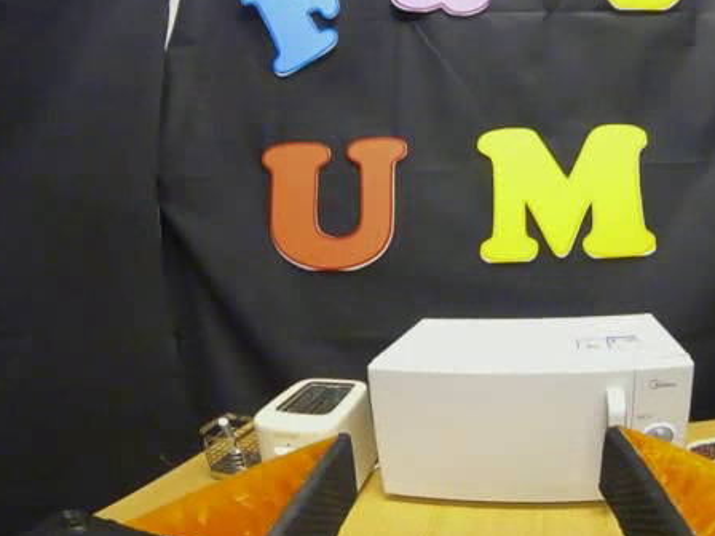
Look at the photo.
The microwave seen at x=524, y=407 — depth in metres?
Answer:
Close to 0.554 metres.
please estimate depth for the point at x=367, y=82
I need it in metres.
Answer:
I'd estimate 1.002 metres.
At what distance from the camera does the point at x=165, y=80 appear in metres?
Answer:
Its depth is about 1.079 metres.
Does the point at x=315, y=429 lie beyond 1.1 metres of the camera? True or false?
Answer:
false
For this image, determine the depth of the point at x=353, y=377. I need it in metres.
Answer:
Roughly 1.041 metres from the viewpoint.
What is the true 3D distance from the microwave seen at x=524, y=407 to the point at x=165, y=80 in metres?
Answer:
Approximately 1.077 metres.
